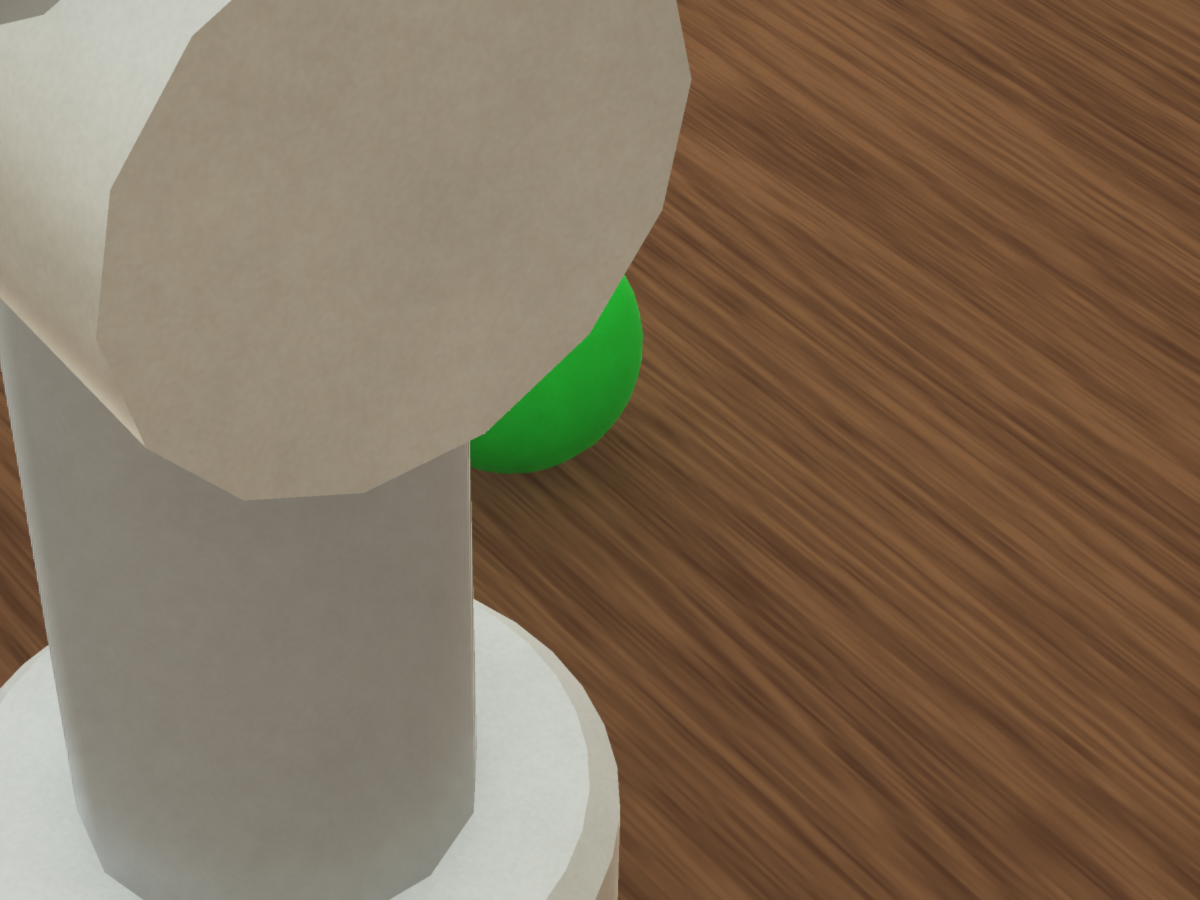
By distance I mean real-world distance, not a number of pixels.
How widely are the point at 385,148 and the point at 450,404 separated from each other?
0.113 feet

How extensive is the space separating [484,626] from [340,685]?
0.220 feet

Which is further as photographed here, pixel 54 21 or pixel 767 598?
pixel 767 598

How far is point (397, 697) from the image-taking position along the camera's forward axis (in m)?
0.312

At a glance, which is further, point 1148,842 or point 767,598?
point 767,598

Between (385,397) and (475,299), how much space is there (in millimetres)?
13

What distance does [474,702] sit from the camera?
1.122 ft

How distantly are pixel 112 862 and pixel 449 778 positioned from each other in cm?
4.3

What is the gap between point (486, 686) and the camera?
1.183 ft

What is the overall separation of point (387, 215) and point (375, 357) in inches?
0.64

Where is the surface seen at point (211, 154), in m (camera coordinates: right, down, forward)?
(-0.034, -0.026, 0.234)

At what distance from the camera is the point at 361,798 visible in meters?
0.318

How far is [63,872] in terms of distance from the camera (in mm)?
336

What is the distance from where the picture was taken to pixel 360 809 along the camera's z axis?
1.046ft

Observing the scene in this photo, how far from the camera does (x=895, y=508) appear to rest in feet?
1.445

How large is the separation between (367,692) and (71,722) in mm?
41

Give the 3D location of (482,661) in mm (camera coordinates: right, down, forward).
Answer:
(-16, 29, 364)

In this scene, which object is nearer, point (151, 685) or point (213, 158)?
point (213, 158)

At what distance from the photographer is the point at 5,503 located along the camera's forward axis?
0.438m

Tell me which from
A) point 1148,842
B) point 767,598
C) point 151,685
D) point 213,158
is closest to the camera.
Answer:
point 213,158

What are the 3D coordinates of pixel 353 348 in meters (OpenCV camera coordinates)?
(-0.024, -0.010, 0.258)

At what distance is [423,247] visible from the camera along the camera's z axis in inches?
10.11

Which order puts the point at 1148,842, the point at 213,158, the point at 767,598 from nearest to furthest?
1. the point at 213,158
2. the point at 1148,842
3. the point at 767,598
